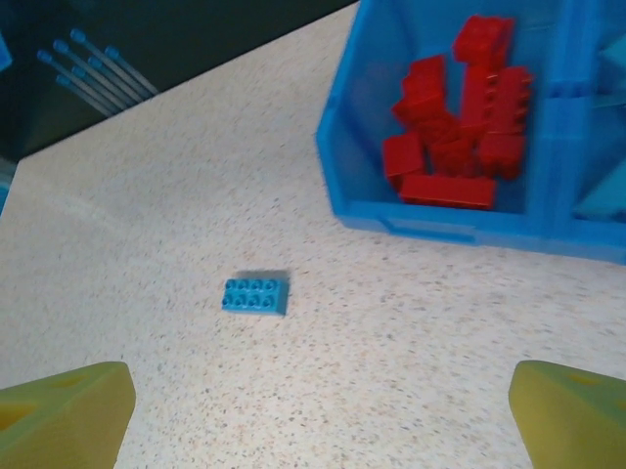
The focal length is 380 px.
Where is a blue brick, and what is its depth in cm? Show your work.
Pixel: (256, 294)
Edges: (254, 311), (256, 278)
Apparent size = sqrt((256 - 254)**2 + (311 - 278)**2) = 33 px
True size ~ 3.1 cm
Depth = focal length * true size / apparent size = 380 * 3.1 / 33 = 35.7 cm
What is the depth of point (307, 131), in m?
0.436
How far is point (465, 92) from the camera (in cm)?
32.4
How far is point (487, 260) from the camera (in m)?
0.301
